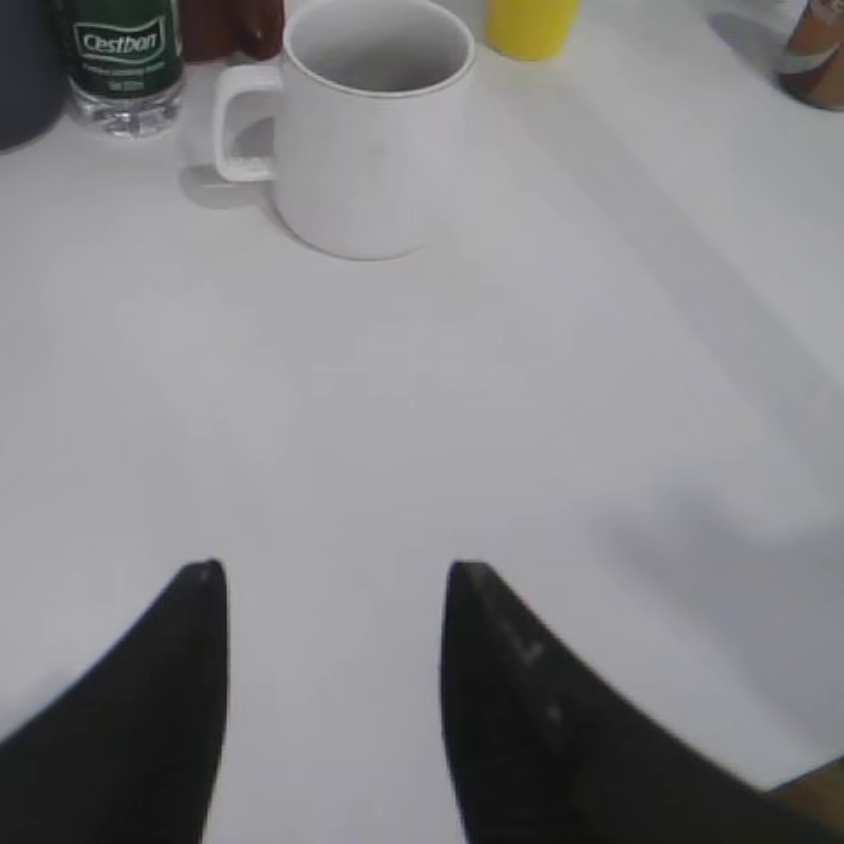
> In the tool frame, what's the up-or-down component of the offset to the white cup from the tool axis?
You need 2.5 inches up.
> How far past the fingertips, in the pointing direction, is the white cup?
13.5 inches more.
> Does the white cup lie on the left-hand or right-hand side of the gripper?
The white cup? right.
